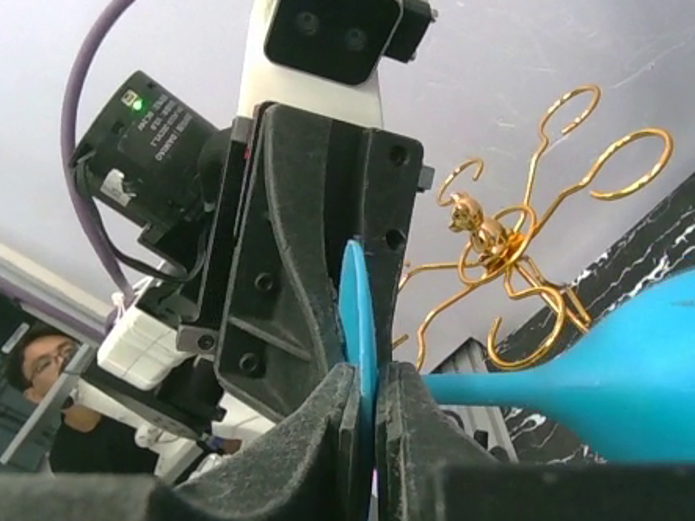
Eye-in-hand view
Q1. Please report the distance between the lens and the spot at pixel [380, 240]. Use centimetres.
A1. approximately 21.3cm

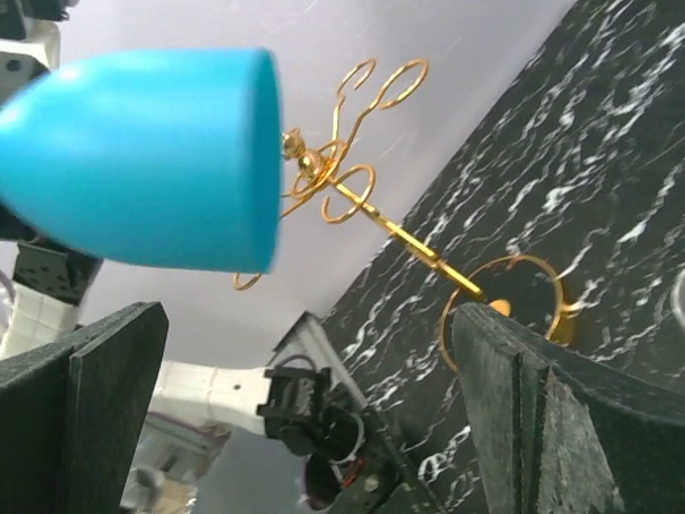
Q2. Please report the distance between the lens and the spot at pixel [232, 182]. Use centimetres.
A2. approximately 15.2cm

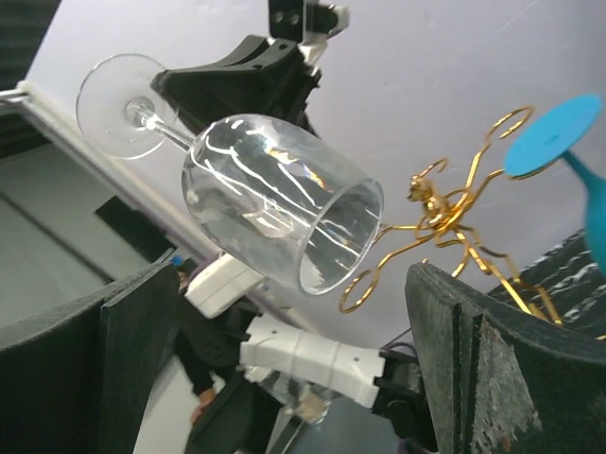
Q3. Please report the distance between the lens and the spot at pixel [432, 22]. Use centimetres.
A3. approximately 63.8cm

